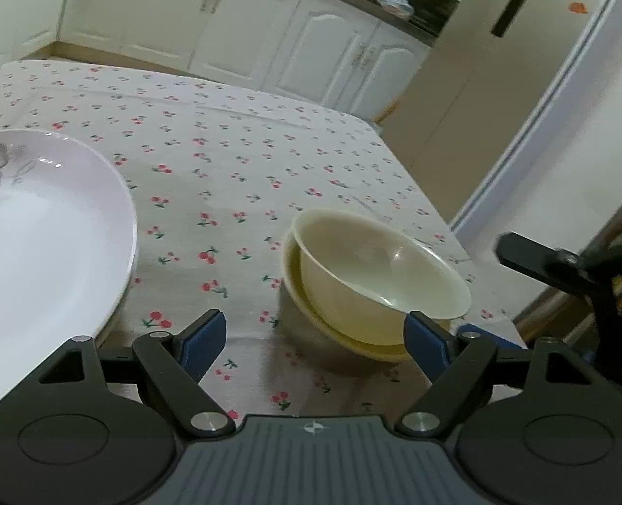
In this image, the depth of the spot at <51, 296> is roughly 133 mm.
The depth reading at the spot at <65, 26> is 1072 mm.
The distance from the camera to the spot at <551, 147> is 471 mm.
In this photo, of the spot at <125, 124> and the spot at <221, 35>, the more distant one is the spot at <221, 35>.
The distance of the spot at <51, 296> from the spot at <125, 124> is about 164 mm.
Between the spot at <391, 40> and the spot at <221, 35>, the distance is 752 mm.
